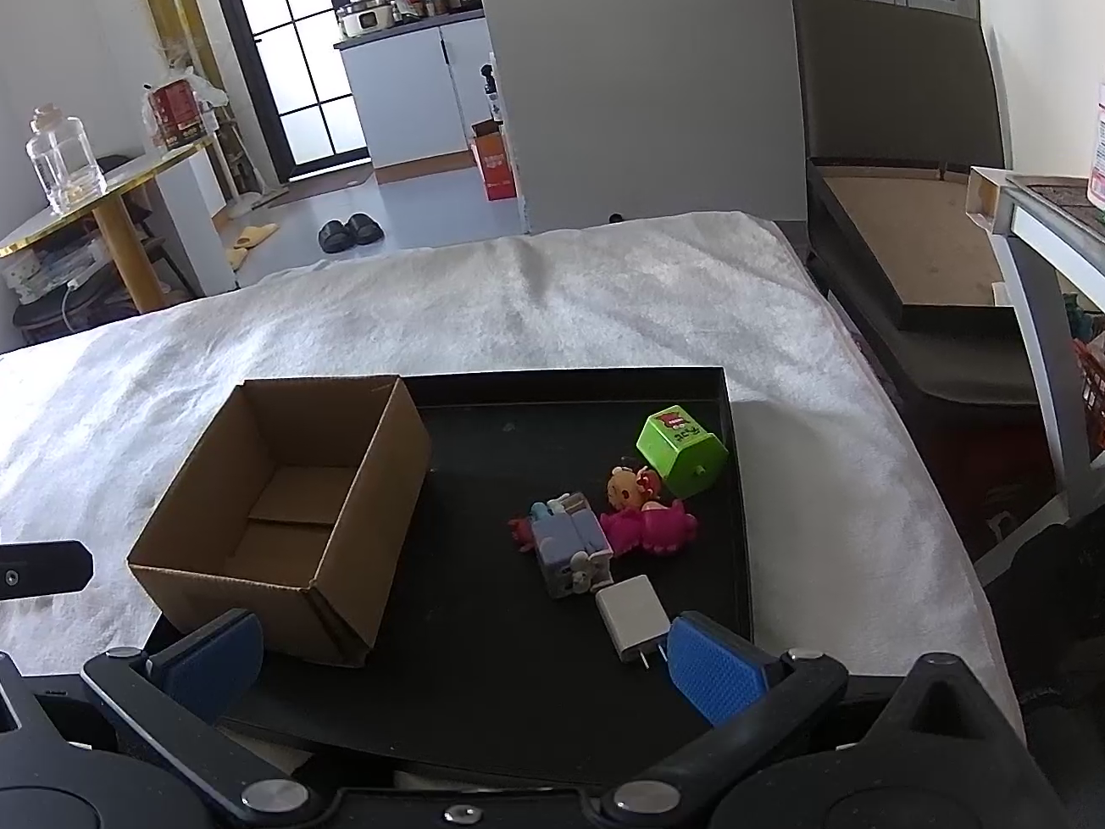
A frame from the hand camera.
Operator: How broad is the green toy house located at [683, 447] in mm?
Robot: 50
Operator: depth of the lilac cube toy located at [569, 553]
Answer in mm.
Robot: 382
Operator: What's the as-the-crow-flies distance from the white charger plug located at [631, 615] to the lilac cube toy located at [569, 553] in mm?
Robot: 55
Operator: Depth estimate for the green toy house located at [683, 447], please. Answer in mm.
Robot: 413
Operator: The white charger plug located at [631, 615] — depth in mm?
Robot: 368
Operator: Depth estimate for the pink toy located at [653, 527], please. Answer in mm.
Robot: 398
